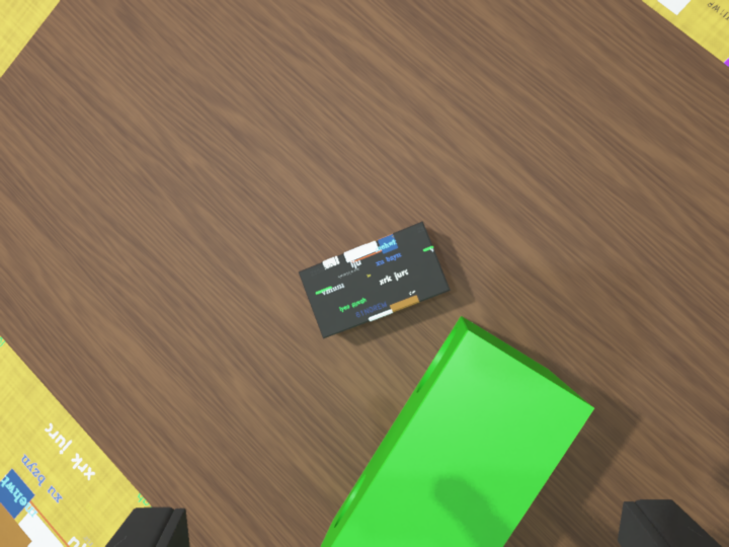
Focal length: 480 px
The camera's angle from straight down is 10°.
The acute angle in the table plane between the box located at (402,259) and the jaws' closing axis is 21°.
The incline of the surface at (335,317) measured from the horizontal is 0°.
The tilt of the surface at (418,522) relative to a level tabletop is 0°.
